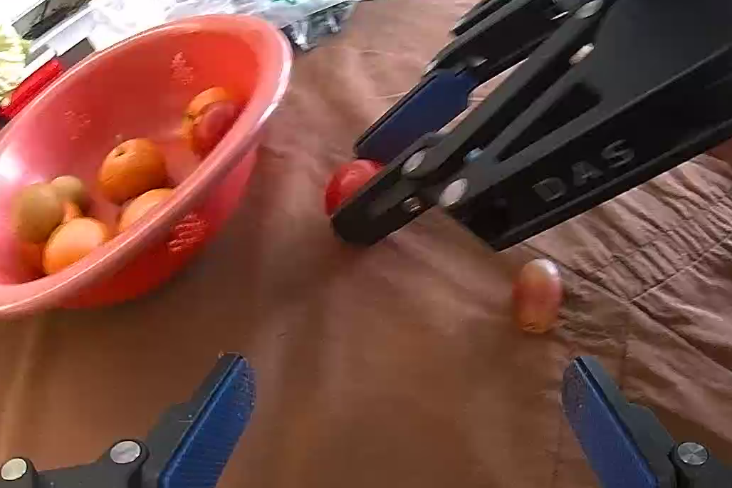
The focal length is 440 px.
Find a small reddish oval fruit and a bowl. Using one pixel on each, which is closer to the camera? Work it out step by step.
Small reddish oval fruit: pixel (340, 183), depth ≈ 16.5 cm
Bowl: pixel (129, 90), depth ≈ 21.8 cm
Depths: 16.5 < 21.8
Answer: small reddish oval fruit
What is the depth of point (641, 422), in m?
0.077
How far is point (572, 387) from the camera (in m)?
0.105
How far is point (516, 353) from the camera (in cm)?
14.3
